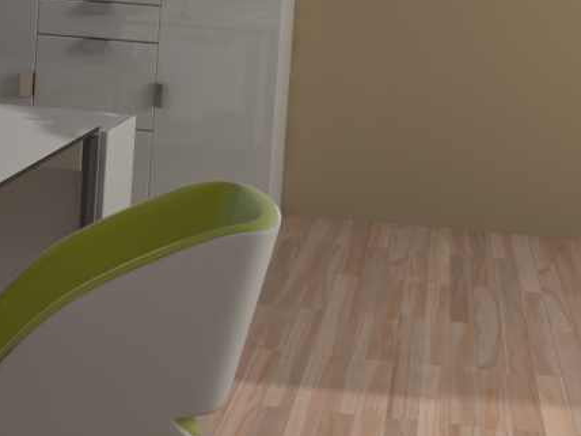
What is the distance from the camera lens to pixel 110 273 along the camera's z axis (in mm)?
2059

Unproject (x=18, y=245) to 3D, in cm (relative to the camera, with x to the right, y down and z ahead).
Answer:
(-78, 7, 359)

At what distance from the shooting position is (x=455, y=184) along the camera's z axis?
529cm

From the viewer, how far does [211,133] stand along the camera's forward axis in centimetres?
499

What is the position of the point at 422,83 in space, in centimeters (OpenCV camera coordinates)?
(58, -58, 520)

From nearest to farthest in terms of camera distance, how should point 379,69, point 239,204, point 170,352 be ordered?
point 170,352 → point 239,204 → point 379,69

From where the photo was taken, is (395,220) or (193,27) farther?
(395,220)

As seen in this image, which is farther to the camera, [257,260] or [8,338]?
[8,338]

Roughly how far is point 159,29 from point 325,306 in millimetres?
1421

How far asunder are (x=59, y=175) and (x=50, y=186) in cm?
4

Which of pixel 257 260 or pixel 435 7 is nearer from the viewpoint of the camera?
pixel 257 260

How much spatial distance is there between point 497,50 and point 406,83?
42 centimetres

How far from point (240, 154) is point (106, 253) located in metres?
2.65

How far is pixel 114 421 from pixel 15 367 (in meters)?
0.19

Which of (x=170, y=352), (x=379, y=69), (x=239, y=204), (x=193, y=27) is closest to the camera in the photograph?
(x=170, y=352)

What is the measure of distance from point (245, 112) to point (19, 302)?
8.77 ft

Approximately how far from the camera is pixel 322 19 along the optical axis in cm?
519

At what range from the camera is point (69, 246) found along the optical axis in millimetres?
2352

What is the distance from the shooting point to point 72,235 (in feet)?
7.73

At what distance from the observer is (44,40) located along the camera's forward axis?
499cm

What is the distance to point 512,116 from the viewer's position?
518cm

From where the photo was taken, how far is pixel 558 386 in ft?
12.0

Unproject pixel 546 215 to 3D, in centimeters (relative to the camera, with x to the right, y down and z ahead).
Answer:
(112, -1, 527)
